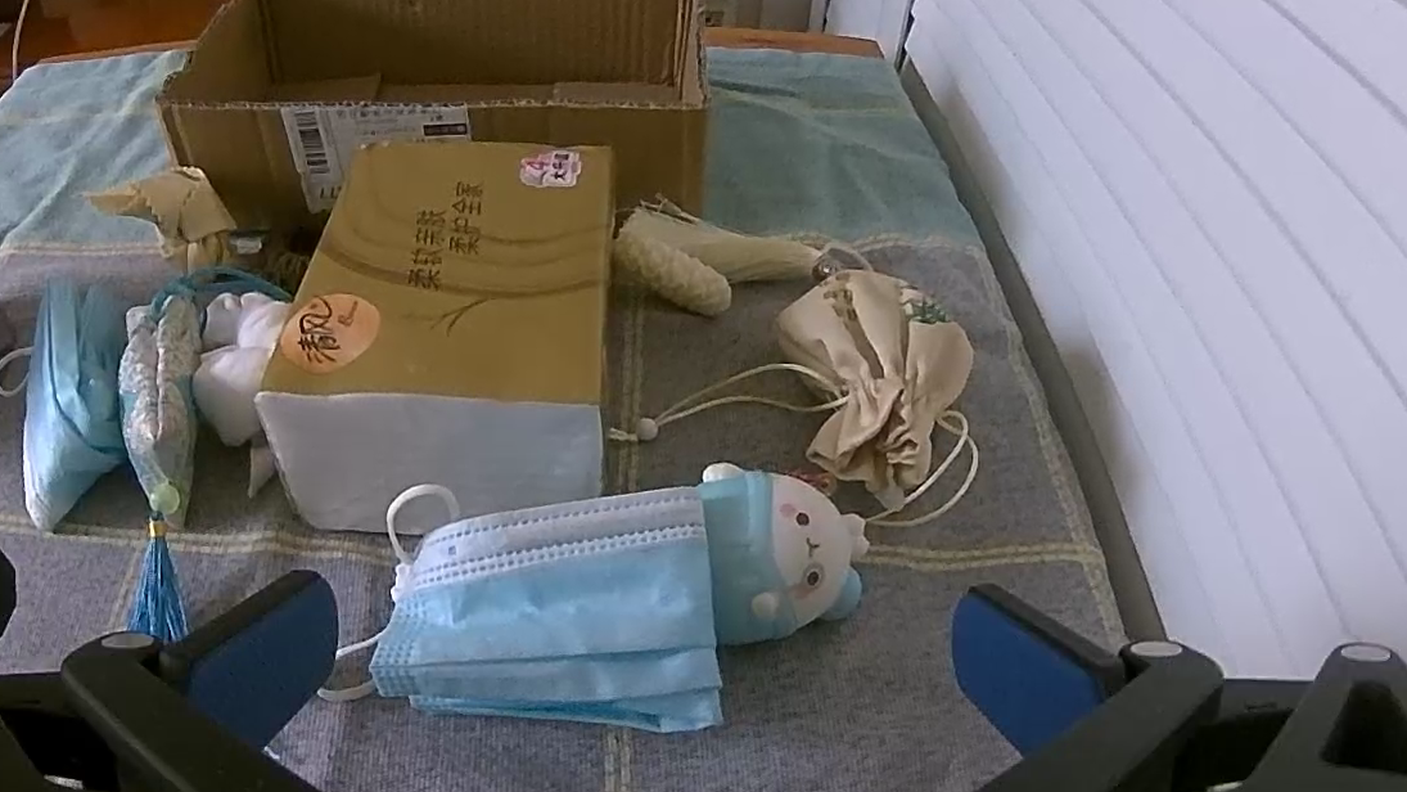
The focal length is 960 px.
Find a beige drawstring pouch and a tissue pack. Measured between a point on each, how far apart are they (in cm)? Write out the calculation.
Beige drawstring pouch: at (873, 358), depth ≈ 29.6 cm
Tissue pack: at (449, 306), depth ≈ 27.3 cm
Gap in the image plane ≈ 12.9 cm
Depth gap = 29.6 − 27.3 = 2.3 cm
Straight-line distance = √(gap in the image plane² + depth gap²) = √(12.9² + 2.3²) = 13.1 cm
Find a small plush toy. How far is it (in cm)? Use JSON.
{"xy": [797, 539], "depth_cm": 24.2}
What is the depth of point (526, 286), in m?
0.281
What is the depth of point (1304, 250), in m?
0.214
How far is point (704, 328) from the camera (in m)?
0.356
